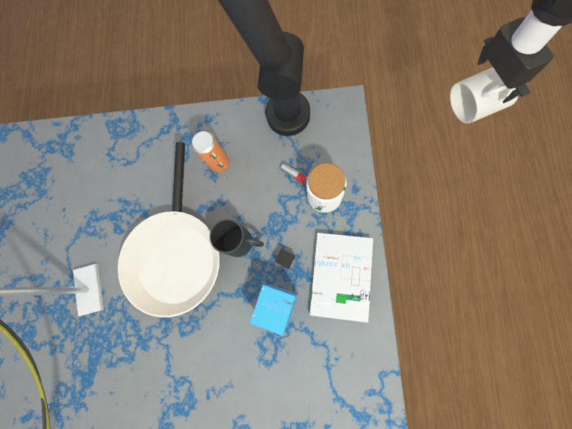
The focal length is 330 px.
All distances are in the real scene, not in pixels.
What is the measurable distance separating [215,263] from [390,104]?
4.002ft

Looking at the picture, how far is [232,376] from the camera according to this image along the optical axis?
28.73 inches

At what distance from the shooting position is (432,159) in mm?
1487

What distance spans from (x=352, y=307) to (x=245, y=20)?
1.907 ft

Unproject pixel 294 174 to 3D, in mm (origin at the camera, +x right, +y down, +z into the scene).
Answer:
(20, -98, 793)

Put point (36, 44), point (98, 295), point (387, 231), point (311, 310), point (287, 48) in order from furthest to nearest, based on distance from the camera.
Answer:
point (36, 44) > point (387, 231) > point (98, 295) > point (311, 310) > point (287, 48)

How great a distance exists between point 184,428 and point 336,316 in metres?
0.414

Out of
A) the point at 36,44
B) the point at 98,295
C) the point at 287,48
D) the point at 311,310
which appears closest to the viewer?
the point at 287,48

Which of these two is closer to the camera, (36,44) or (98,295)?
(98,295)

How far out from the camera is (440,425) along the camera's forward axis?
1.270 m

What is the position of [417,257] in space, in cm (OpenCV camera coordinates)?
(56.7, 18.3, 140.5)

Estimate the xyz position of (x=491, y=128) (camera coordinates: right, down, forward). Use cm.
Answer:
(93.9, -39.4, 149.3)

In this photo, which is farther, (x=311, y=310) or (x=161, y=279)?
(x=161, y=279)

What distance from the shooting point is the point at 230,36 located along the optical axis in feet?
5.614

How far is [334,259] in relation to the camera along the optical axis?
737mm

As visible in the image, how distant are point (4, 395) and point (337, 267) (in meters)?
0.831

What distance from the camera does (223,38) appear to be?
1713 mm

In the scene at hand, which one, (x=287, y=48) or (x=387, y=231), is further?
(x=387, y=231)

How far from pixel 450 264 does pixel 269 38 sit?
4.007 feet

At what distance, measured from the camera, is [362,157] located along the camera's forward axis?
80.8cm

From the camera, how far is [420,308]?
4.469ft

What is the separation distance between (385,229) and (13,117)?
6.498 ft

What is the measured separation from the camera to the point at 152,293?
0.779 meters
